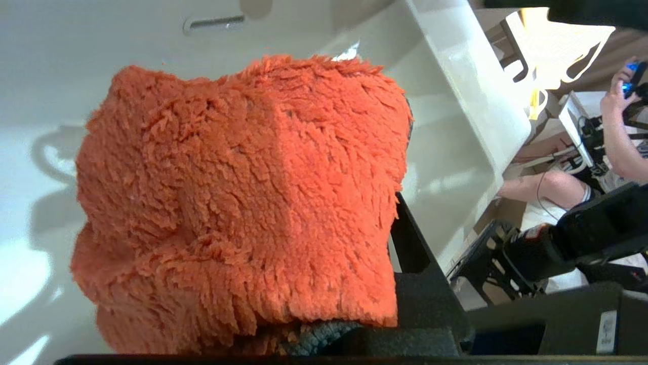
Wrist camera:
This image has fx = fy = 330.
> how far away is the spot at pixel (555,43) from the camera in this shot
90.2cm
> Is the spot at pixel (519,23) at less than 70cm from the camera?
No
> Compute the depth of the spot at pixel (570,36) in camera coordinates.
88.1cm
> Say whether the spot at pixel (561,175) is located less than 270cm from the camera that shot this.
Yes
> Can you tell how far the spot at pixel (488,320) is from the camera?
32.8cm
